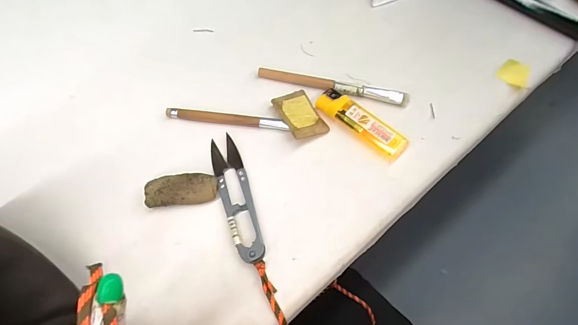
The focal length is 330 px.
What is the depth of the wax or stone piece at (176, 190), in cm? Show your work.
Edge pixels: (143, 193), (217, 187)
True size parallel to the image plane ≈ 5.5 cm
Size in pixels = √((217 - 143)² + (193 - 187)²) = 74 px
Depth = focal length · true size / size in pixels = 330 · 5.5 / 74 = 24.5 cm
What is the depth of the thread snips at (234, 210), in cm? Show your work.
Edge pixels: (226, 133), (258, 261)
True size parallel to the image plane ≈ 9.8 cm
Size in pixels = √((258 - 226)² + (261 - 133)²) = 132 px
Depth = focal length · true size / size in pixels = 330 · 9.8 / 132 = 24.5 cm
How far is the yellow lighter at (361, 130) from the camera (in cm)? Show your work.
Edge pixels: (321, 94), (402, 153)
True size parallel to the image plane ≈ 8.0 cm
Size in pixels = √((402 - 321)² + (153 - 94)²) = 100 px
Depth = focal length · true size / size in pixels = 330 · 8.0 / 100 = 26.4 cm
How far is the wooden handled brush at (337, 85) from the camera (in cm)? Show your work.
Edge pixels: (257, 70), (408, 100)
True size parallel to the image plane ≈ 13.2 cm
Size in pixels = √((408 - 257)² + (100 - 70)²) = 154 px
Depth = focal length · true size / size in pixels = 330 · 13.2 / 154 = 28.3 cm
